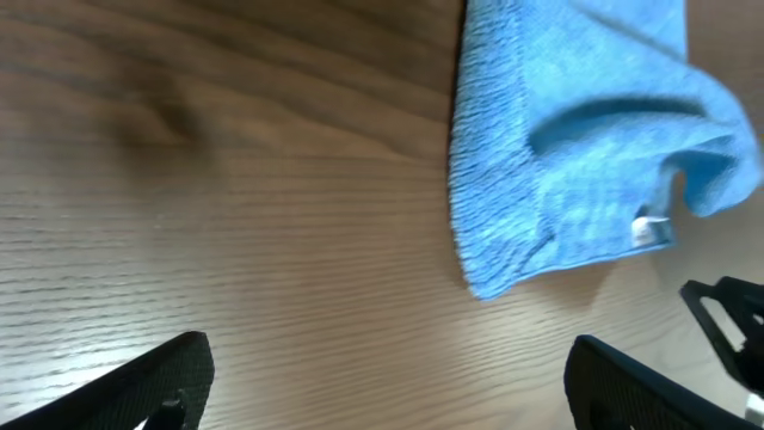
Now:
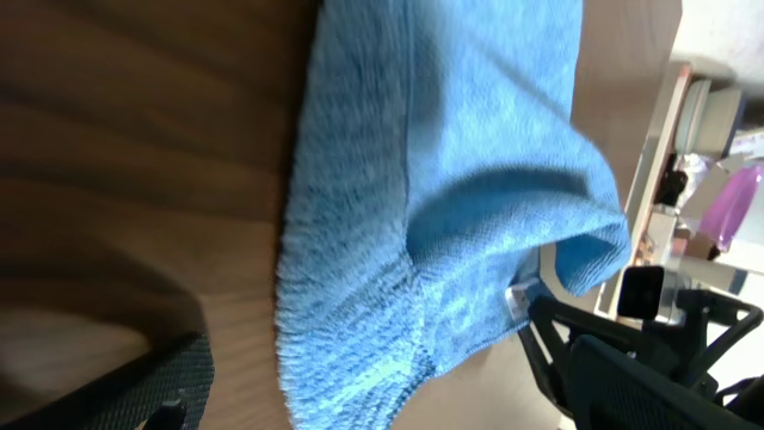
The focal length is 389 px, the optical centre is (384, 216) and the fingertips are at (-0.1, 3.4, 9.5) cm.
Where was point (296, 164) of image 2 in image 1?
[458, 89]
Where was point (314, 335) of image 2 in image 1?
[471, 186]
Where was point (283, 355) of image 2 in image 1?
[453, 202]
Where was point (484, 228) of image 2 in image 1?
[587, 134]
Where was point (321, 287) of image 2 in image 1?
[475, 155]
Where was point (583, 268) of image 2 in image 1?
[705, 188]
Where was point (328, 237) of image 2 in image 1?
[478, 123]
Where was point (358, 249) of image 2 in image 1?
[496, 135]
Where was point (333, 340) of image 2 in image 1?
[482, 191]
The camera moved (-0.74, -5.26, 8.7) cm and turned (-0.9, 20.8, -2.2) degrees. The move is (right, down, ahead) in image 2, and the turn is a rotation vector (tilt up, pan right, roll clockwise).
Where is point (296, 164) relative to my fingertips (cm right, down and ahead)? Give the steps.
In image 1: (458, 89)
Lens distortion: small
Corrected for the turn = (458, 89) rotated by (0.9, -20.8, 2.2) degrees = (320, 83)
Disparity in y = 83 - 164 = -81 px
Pixels from centre = 83 - 216 = -133 px
Depth = (focal length * move down - pixels from centre * move ahead) / disparity = (389 * (-5.26) - (-133) * 8.7) / (-81) = (-2046.14 - (-1157.1)) / (-81) = -889.04 / (-81) = 11.0 cm
Right of the camera = (x - centre x) * depth / focal length = (296 - 384) * 11.0 / 389 = -2.5 cm
Down from the camera = (y - centre y) * depth / focal length = (164 - 216) * 11.0 / 389 = -1.5 cm
From the fingertips = (right, down, depth) - fingertips = (-2.5, -1.5, 11.0) - (-0.1, 3.4, 9.5) = (-2.4, -4.9, 1.5) cm
Is that point where the fingertips would close? no
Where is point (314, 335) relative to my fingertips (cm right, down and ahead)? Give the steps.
In image 1: (471, 186)
Lens distortion: small
Corrected for the turn = (471, 186) rotated by (0.9, -20.8, 2.2) degrees = (329, 181)
Disparity in y = 181 - 335 = -154 px
Pixels from centre = 181 - 216 = -35 px
Depth = (focal length * move down - pixels from centre * move ahead) / disparity = (389 * (-5.26) - (-35) * 8.7) / (-154) = (-2046.14 - (-304.5)) / (-154) = -1741.64 / (-154) = 11.3 cm
Right of the camera = (x - centre x) * depth / focal length = (314 - 384) * 11.3 / 389 = -2.0 cm
Down from the camera = (y - centre y) * depth / focal length = (335 - 216) * 11.3 / 389 = 3.5 cm
From the fingertips = (right, down, depth) - fingertips = (-2.0, 3.5, 11.3) - (-0.1, 3.4, 9.5) = (-1.9, 0.1, 1.8) cm
Is that point where the fingertips would close? no
